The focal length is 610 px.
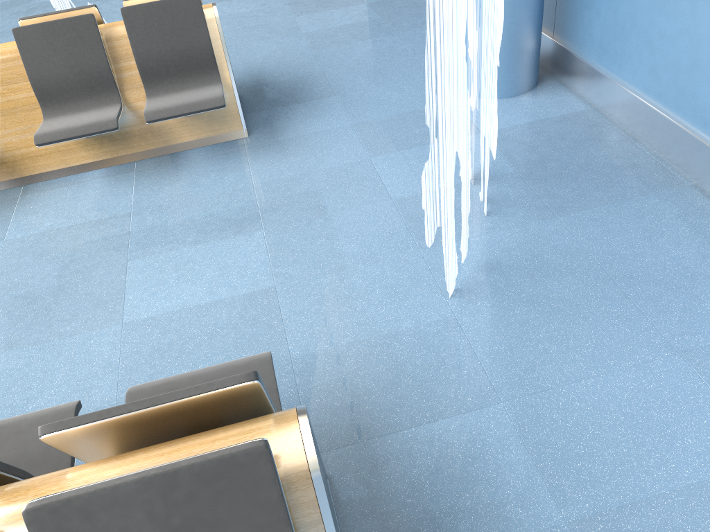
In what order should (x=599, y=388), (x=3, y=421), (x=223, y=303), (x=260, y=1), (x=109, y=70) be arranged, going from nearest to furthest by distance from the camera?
1. (x=3, y=421)
2. (x=599, y=388)
3. (x=223, y=303)
4. (x=109, y=70)
5. (x=260, y=1)

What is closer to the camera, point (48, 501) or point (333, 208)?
point (48, 501)

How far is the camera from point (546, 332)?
8.42ft

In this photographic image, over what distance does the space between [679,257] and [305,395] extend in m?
1.81

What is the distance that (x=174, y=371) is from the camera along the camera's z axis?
2.64 m

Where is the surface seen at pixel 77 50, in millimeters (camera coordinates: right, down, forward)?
(-1723, -1336, 3816)

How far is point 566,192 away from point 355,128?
1.51 m

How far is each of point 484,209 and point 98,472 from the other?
2.39 m

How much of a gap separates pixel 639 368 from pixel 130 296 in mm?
2335

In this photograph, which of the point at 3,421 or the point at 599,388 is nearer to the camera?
the point at 3,421

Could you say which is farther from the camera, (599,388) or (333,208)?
(333,208)

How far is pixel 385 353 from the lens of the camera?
2.58m

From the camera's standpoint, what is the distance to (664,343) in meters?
2.45

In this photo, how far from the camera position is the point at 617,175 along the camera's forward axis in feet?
11.1

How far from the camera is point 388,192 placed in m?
3.51

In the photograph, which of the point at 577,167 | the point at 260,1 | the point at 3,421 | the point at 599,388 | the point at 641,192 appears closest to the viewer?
the point at 3,421

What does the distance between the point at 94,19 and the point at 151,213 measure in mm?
1281

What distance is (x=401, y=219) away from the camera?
3.29 m

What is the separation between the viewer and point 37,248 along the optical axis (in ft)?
11.4

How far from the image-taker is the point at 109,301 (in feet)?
9.98

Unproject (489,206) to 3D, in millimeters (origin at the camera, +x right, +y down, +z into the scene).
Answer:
(722, -321, 3293)

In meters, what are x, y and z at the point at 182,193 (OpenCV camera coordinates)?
(-1.05, -0.44, 3.75)

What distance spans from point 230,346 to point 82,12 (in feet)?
8.54
